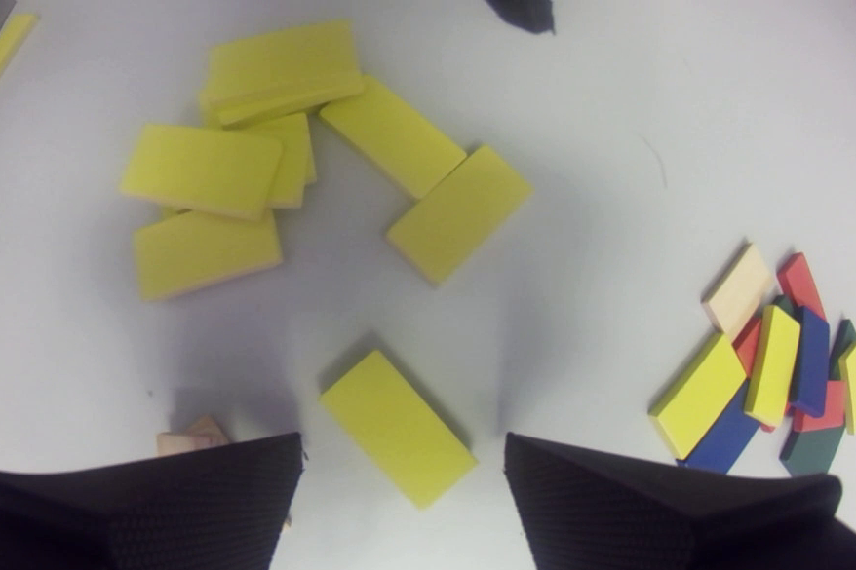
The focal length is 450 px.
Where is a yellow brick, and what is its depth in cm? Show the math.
Location: (384, 415)
Edge pixels: (347, 373), (449, 488)
Apparent size = sqrt((449 - 347)^2 + (488 - 373)^2) = 154 px
Actual size ≈ 4.2 cm
Distance from the camera = focal length * actual size / apparent size = 450 * 4.2 / 154 = 12.3 cm
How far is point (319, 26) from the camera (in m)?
0.103
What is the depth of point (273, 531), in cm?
10.0
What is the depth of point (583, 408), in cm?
12.7
